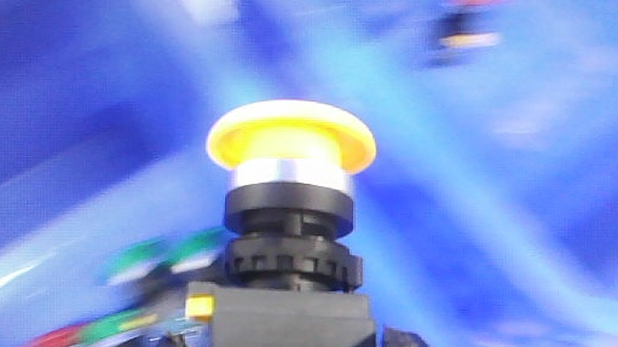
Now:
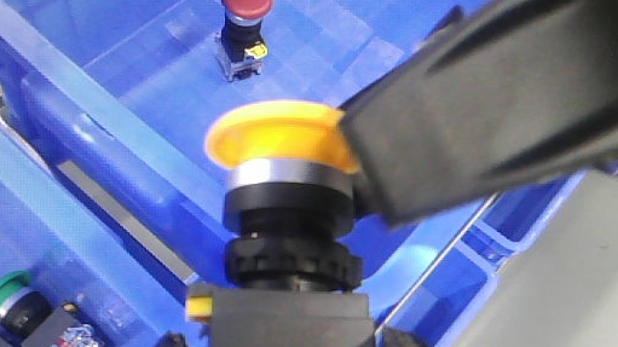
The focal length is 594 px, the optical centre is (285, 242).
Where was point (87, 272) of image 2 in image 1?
hidden
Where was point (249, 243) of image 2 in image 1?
moved
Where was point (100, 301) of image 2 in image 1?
hidden
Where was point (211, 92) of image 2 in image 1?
[405, 76]
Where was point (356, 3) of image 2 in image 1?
[569, 1]
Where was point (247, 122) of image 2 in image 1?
moved
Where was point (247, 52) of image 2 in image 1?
[453, 39]
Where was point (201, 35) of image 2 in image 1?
[402, 16]
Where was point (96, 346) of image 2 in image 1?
hidden
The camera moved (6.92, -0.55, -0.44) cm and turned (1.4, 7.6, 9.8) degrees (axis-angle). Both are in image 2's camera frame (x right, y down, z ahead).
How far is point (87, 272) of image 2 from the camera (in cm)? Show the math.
In image 1: hidden, so can't triangulate
Depth ≈ 26.3 cm
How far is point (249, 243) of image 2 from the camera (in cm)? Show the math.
In image 1: it moved, so can't triangulate
Depth ≈ 12.0 cm
